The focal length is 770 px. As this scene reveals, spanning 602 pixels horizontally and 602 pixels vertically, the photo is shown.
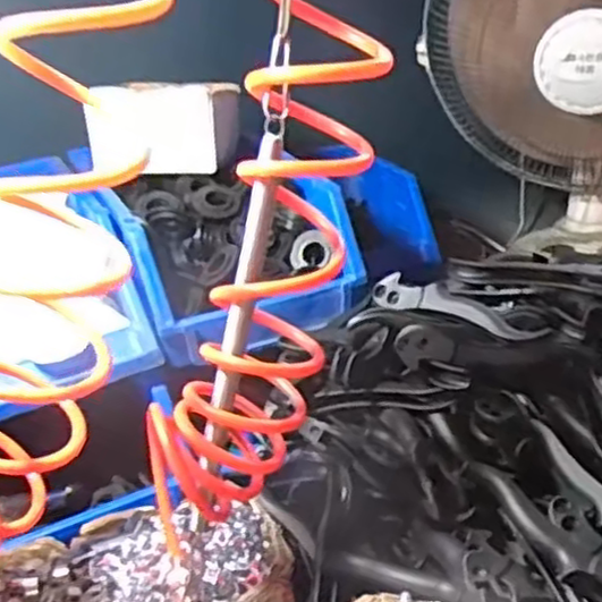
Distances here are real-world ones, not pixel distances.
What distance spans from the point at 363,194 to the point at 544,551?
62.8cm

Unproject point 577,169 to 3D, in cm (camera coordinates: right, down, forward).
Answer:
(39.8, -18.6, 110.9)

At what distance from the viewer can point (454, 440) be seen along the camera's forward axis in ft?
2.017

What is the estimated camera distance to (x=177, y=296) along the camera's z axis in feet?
2.436

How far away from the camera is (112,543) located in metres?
0.606

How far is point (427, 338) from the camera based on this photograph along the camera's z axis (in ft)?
2.060

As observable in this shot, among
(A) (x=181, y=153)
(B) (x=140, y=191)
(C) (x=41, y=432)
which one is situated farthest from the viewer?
(A) (x=181, y=153)

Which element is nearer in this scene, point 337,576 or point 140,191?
point 337,576

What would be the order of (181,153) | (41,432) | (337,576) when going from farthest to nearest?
1. (181,153)
2. (41,432)
3. (337,576)

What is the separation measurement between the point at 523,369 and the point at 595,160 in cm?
58.2

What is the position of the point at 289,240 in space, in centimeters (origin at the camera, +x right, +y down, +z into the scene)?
(-0.9, -5.5, 76.2)

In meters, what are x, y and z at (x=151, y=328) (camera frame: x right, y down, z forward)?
(-0.128, 0.026, 0.689)

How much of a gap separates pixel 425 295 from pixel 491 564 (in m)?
0.226

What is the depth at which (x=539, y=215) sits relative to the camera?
1.299 metres

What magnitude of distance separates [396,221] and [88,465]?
449 millimetres

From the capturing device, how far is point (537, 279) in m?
0.710

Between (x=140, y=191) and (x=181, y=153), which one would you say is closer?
(x=140, y=191)

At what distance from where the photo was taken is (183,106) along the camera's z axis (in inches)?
37.62

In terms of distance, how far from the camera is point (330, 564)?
0.550 m

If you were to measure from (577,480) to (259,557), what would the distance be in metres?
0.252

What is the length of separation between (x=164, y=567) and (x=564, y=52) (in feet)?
2.451

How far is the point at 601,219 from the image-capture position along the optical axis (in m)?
1.156

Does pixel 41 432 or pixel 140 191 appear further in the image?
pixel 140 191
